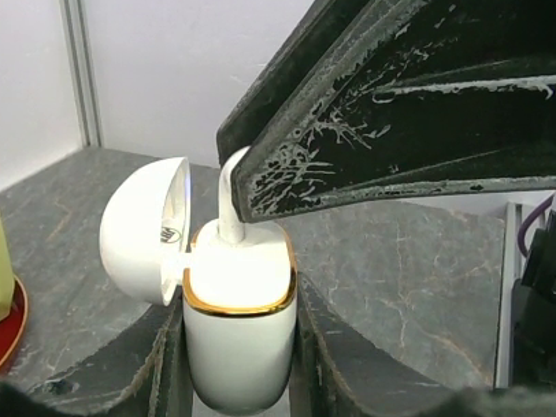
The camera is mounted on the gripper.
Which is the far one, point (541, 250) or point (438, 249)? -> Of point (541, 250) and point (438, 249), the more distant from the viewpoint is point (438, 249).
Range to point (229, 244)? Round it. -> From where the picture was taken, point (229, 244) is about 12 cm away.
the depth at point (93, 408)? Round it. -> Point (93, 408) has a depth from the camera of 6 cm.
